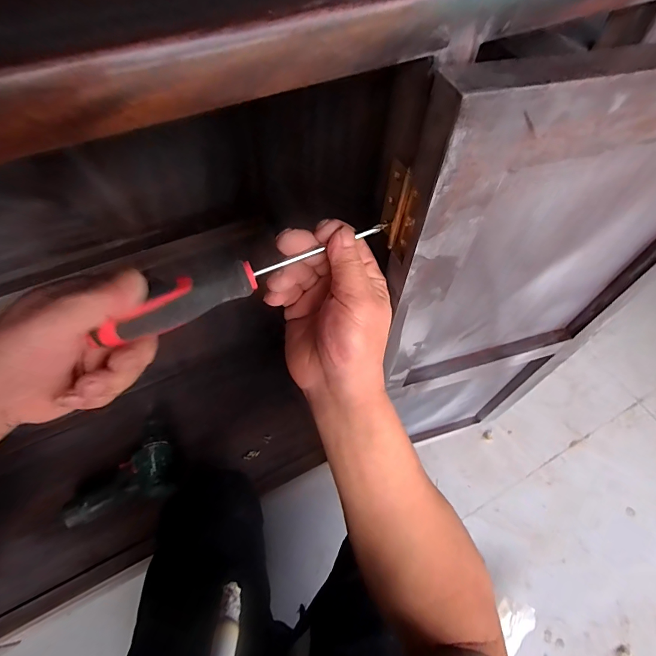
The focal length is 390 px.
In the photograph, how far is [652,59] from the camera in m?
0.198

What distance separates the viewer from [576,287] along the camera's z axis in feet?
1.433

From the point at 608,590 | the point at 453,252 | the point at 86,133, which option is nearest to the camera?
the point at 86,133

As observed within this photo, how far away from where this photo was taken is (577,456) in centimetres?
94.2

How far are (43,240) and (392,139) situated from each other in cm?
47.9

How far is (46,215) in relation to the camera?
484 millimetres

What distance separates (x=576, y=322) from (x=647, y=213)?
192 millimetres

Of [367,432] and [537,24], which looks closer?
[537,24]

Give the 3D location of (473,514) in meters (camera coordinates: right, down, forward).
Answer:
(0.321, 0.413, 0.871)

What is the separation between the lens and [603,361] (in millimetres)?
1094

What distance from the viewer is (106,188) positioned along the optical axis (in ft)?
1.650

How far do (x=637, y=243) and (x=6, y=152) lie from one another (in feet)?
1.599

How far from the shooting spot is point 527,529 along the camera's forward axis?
0.856 metres

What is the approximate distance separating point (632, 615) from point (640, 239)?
0.824 meters

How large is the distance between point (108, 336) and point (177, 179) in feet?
1.209

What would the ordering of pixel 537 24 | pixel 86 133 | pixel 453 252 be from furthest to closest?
pixel 453 252 → pixel 537 24 → pixel 86 133

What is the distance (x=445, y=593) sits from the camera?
280mm

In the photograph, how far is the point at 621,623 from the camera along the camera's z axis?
77.2 centimetres

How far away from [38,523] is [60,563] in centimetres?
8.9

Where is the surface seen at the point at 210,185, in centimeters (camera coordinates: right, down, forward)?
(-17.3, -21.0, 58.0)

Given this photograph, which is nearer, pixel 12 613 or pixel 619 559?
pixel 12 613

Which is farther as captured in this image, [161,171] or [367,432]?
[161,171]

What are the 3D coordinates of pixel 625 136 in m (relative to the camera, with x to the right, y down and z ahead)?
(0.173, -0.111, 0.229)
